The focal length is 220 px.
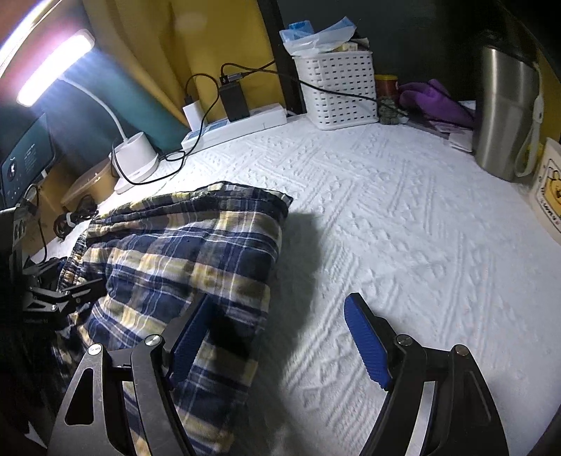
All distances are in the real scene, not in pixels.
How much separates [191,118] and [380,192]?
0.349 m

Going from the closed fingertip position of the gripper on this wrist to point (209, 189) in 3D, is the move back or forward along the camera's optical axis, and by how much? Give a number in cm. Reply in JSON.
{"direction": "forward", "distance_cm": 2.4}

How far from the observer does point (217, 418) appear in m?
0.078

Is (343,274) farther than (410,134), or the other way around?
(410,134)

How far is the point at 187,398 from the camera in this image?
8.2 centimetres

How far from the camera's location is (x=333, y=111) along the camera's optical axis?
0.251 m

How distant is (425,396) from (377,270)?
88mm

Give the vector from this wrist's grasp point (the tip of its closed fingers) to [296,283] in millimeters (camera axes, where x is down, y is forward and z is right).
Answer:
(-8, 13, 11)

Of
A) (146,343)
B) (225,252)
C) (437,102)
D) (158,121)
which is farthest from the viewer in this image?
(158,121)

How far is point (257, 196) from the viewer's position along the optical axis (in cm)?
14.8

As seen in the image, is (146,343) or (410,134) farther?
(410,134)

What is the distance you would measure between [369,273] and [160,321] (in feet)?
0.443

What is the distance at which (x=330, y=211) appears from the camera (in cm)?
17.5

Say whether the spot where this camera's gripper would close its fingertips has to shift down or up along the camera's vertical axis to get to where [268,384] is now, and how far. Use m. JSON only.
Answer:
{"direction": "down", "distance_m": 0.045}

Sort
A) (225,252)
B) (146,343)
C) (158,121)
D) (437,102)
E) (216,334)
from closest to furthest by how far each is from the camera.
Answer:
(146,343), (216,334), (225,252), (437,102), (158,121)

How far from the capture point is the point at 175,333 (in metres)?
0.075

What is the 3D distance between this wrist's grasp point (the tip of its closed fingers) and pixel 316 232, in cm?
6.3

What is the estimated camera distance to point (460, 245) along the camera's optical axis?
0.121 m

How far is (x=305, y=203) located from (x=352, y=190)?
45mm

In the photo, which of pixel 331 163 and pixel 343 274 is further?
pixel 331 163

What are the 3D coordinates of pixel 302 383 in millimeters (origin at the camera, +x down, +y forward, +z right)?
(78, 100, 13)

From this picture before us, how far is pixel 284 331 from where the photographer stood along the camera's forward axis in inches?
4.83

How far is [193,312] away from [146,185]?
31.7 centimetres

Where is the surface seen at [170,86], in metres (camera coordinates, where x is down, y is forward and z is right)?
(-0.279, 0.281, -0.195)

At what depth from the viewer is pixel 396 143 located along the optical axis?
0.219 m

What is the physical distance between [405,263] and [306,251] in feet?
0.234

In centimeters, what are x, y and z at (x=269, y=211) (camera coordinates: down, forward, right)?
(-2.0, 14.5, -0.6)
